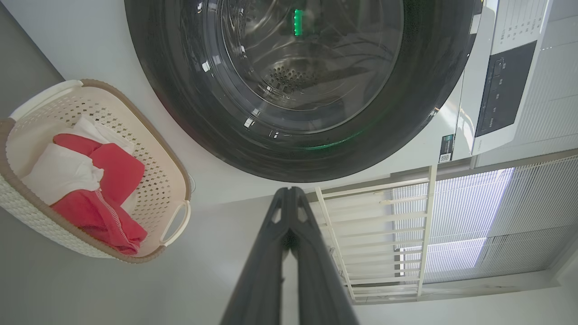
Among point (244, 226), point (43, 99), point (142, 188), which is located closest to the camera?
point (43, 99)

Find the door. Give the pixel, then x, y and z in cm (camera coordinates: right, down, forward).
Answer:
[429,113], at (22.4, -7.0, 34.7)

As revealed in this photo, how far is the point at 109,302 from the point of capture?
40.1cm

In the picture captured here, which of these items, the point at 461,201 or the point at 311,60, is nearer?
the point at 311,60

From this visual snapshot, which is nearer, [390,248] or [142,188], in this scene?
[142,188]

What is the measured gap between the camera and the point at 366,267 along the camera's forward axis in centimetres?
222.2

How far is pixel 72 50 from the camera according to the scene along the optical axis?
0.366 metres

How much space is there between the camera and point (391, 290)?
233.0cm

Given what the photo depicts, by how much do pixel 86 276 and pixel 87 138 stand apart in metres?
0.246

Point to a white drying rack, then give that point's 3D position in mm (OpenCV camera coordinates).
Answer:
(379,235), at (796, 691, 1931)

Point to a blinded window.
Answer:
(497,216)

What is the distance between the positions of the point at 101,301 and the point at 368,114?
0.590 meters

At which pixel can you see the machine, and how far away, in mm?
(455, 122), 396 mm

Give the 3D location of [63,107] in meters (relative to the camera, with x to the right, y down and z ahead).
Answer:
(-0.352, -0.078, 0.330)

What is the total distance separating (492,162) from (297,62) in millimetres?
1703

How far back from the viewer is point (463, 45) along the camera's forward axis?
0.952 feet

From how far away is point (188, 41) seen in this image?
328 millimetres

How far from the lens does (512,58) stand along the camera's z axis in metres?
0.334

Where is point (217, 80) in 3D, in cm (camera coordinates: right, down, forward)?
(-12.7, -13.7, 39.4)

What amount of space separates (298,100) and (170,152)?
291 millimetres

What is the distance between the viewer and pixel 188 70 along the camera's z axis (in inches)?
13.67
